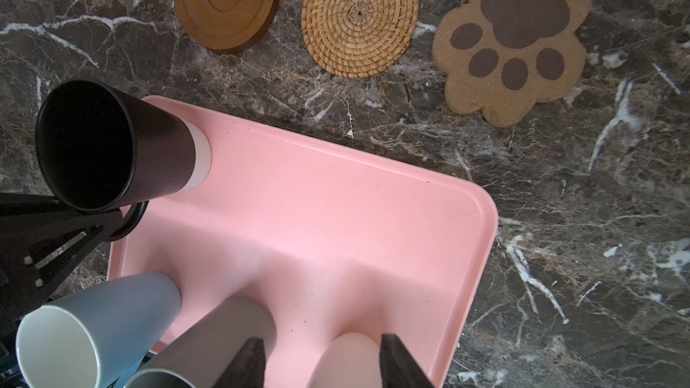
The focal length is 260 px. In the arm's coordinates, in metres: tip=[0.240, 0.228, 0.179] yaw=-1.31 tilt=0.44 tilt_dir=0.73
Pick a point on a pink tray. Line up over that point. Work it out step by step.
Pink tray: at (345, 235)
Where the gripper would land: (356, 244)
Error right in the image ≈ -0.011 m
Error up in the image ≈ 0.008 m
Image right, in the arm's axes = (cos(yaw), sin(yaw)) = (cos(-1.31), sin(-1.31)) = (0.258, -0.966)
Image up, in the arm's axes = (-sin(yaw), cos(yaw)) = (0.966, 0.258)
Move = error right × image right + error up × image up = -0.011 × (0.258, -0.966) + 0.008 × (0.966, 0.258) = (0.005, 0.013) m
New position = tip + move = (0.240, 0.228) + (0.005, 0.013) = (0.245, 0.241) m
Distance to move = √(0.005² + 0.013²) = 0.014 m
Lined up before moving (within 0.02 m)? 0.014 < 0.02, so yes
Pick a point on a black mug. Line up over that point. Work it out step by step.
Black mug: at (139, 164)
Where the gripper would land: (356, 244)
Error right in the image ≈ -0.147 m
Error up in the image ≈ 0.069 m
Image right, in the arm's axes = (cos(yaw), sin(yaw)) = (cos(-1.31), sin(-1.31)) = (0.258, -0.966)
Image up, in the arm's axes = (-sin(yaw), cos(yaw)) = (0.966, 0.258)
Move = error right × image right + error up × image up = -0.147 × (0.258, -0.966) + 0.069 × (0.966, 0.258) = (0.029, 0.160) m
New position = tip + move = (0.240, 0.228) + (0.029, 0.160) = (0.269, 0.388) m
Distance to move = √(0.029² + 0.160²) = 0.163 m
Lined up before moving (within 0.02 m)? 0.163 ≥ 0.02, so no
